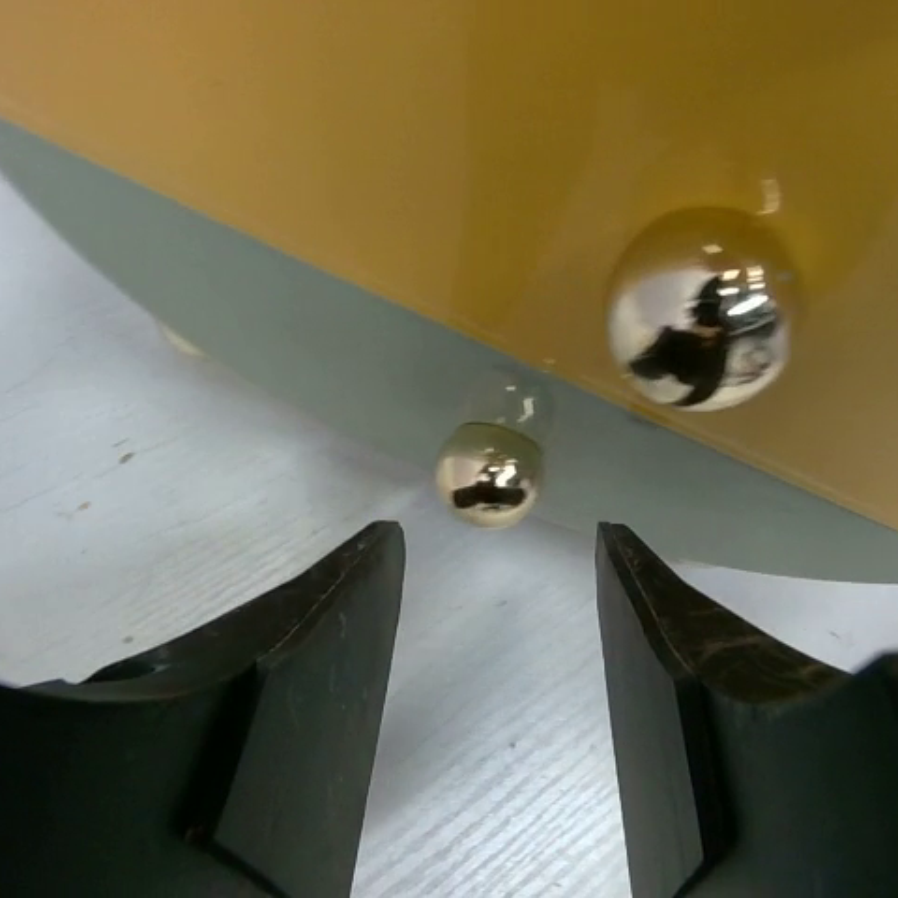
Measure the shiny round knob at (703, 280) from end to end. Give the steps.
Real span ~ 2.2 cm
Edge pixels: (703, 210), (703, 410)
Span in pixels = 410 - 210 = 200 px
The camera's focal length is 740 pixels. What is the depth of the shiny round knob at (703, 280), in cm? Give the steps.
Depth = focal length * real span / span in pixels = 740 * 2.2 / 200 = 8.1 cm
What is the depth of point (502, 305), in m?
0.11
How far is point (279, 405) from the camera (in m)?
0.20
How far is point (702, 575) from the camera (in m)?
0.23
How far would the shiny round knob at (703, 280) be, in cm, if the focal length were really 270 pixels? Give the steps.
Depth = focal length * real span / span in pixels = 270 * 2.2 / 200 = 3.0 cm
